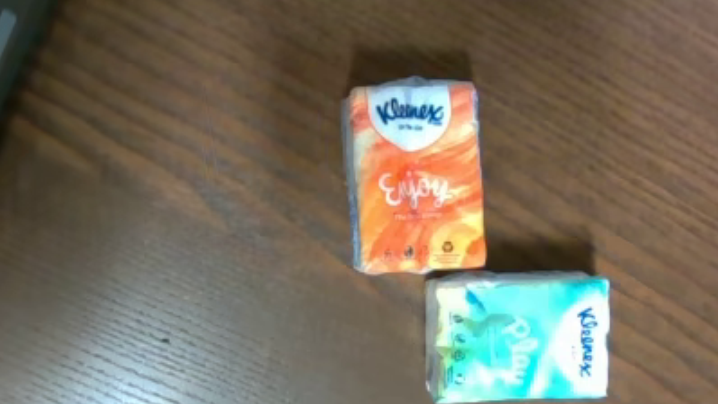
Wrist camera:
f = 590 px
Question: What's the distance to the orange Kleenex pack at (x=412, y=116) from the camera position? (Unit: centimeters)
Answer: About 23 centimeters from the camera.

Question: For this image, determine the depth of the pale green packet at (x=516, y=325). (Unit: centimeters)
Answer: 24 centimeters or so.

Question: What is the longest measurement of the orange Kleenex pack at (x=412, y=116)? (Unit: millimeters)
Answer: Probably 75 millimeters.

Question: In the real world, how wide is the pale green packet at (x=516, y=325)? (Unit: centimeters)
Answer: Maybe 5 centimeters.

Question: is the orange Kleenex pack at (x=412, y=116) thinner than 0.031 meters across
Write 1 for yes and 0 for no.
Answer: 0

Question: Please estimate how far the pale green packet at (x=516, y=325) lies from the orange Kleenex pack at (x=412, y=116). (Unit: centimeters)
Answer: 9 centimeters

